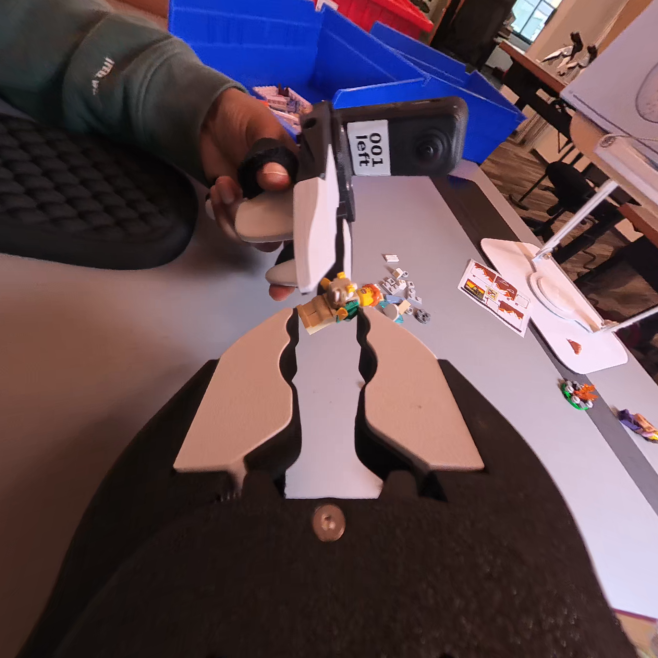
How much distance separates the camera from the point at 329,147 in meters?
0.154

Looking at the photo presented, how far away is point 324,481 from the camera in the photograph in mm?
176

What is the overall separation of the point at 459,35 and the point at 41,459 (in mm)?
4317

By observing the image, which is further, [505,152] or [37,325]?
[505,152]

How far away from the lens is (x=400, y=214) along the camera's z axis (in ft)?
1.262

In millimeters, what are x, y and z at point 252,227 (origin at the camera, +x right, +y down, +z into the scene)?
(-41, -54, 148)

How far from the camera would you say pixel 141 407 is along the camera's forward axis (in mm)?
162

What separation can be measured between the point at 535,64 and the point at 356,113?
6.793 ft

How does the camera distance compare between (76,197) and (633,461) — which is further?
(633,461)

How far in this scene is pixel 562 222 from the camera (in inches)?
116.85

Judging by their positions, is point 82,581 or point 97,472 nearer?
point 82,581

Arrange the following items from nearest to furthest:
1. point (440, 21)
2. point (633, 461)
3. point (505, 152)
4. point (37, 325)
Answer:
1. point (37, 325)
2. point (633, 461)
3. point (440, 21)
4. point (505, 152)

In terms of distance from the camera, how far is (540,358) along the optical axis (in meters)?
0.323

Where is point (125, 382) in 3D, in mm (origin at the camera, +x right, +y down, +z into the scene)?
(-123, 32, 166)

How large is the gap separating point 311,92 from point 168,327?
1.713 feet

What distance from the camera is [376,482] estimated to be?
186mm

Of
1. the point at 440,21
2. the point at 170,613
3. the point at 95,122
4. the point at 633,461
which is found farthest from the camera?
the point at 440,21

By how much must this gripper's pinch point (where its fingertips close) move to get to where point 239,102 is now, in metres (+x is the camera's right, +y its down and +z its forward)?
(-0.062, -0.149, 0.049)

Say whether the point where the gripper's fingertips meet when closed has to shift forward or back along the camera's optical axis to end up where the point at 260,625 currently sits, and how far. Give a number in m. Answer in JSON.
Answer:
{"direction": "back", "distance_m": 0.105}

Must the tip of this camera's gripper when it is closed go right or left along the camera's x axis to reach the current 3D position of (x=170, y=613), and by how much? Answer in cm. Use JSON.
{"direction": "left", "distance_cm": 2.2}

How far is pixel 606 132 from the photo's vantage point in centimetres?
30.3

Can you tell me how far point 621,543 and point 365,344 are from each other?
0.312 m

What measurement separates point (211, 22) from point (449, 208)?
0.392 m

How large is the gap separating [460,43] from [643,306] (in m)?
3.141

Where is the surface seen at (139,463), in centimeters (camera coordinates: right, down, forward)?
(-4.3, 3.1, 6.3)

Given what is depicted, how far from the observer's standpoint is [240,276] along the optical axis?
0.236 metres

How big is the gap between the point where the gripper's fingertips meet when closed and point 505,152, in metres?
4.967
